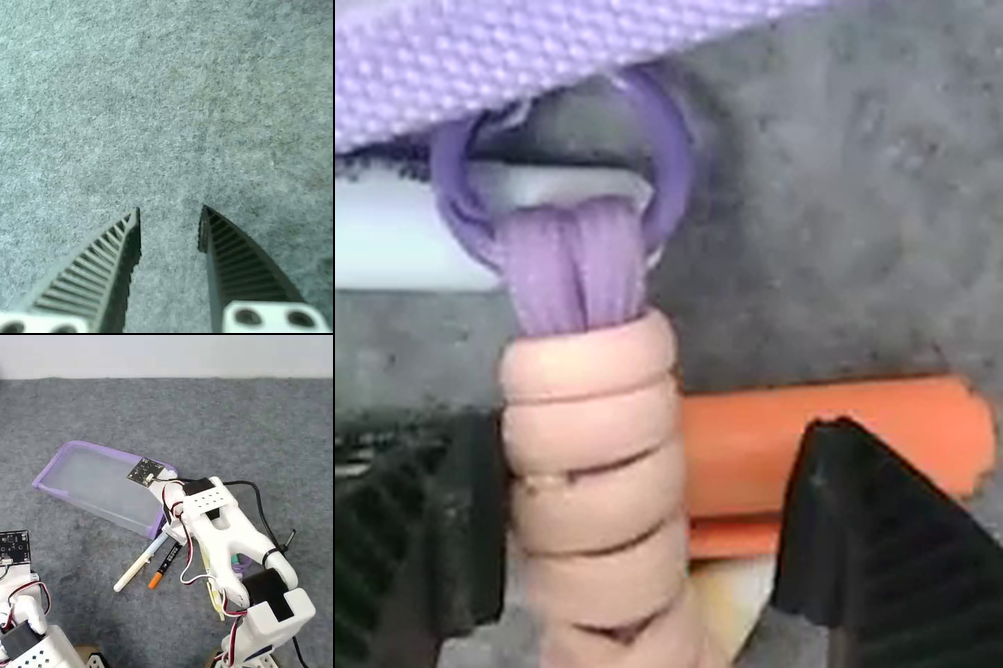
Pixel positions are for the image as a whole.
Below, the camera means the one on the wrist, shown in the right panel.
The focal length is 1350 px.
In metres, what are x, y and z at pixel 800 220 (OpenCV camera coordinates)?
(0.013, -0.011, 0.133)

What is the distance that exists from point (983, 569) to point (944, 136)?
45 mm

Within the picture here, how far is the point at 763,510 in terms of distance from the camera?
13.4 centimetres

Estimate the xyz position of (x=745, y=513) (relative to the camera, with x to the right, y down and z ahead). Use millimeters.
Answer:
(7, 17, 134)

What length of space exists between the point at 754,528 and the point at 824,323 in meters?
0.021

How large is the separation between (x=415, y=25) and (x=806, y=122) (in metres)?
0.042

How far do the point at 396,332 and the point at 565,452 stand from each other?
1.03 inches

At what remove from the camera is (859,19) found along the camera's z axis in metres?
0.127

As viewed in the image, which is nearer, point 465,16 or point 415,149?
point 465,16

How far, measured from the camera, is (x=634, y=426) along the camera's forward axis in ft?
0.381

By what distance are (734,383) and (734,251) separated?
0.046 ft

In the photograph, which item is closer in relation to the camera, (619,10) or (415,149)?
(619,10)

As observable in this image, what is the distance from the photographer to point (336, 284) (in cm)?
12.2

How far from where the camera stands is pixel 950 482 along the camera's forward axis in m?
0.133

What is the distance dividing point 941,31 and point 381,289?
59mm

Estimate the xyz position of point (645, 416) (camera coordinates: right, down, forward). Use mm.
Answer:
(-2, 7, 117)

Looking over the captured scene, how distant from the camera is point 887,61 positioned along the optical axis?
0.128 m

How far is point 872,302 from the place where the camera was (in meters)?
0.137

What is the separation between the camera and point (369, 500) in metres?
0.113

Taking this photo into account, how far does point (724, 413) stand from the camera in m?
0.129
